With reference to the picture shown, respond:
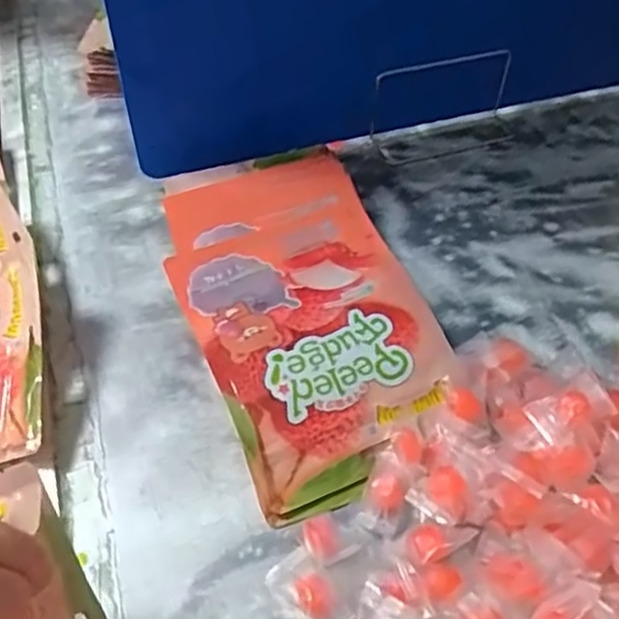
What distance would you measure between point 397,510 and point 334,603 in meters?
0.068

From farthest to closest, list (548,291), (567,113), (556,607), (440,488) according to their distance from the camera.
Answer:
1. (567,113)
2. (548,291)
3. (440,488)
4. (556,607)

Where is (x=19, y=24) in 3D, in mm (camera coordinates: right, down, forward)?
(-389, -381, 885)

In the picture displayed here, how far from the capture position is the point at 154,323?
0.514 meters

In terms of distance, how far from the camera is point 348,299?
1.556 feet

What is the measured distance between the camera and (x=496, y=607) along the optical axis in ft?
1.179

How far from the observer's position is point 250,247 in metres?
0.520

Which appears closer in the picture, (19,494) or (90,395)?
(19,494)

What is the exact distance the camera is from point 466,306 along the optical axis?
52.3cm

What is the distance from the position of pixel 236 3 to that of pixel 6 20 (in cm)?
59.4

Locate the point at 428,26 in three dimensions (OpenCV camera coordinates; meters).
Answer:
(0.106, -0.253, 0.590)

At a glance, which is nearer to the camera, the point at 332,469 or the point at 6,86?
the point at 332,469

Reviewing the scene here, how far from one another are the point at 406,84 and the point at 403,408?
349 mm

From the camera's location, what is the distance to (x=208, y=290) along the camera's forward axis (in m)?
0.493

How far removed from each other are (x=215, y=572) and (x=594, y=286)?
0.368 metres

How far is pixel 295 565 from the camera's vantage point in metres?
0.379

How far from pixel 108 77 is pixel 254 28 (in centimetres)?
30.7

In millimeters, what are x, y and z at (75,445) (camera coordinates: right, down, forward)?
(-154, 90, 436)

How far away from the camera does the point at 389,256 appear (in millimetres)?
510

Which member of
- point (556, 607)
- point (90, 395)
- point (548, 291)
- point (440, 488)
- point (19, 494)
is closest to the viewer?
point (19, 494)

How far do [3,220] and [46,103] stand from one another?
10.45 inches

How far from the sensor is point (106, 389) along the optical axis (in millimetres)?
468

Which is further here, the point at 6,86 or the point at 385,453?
the point at 6,86
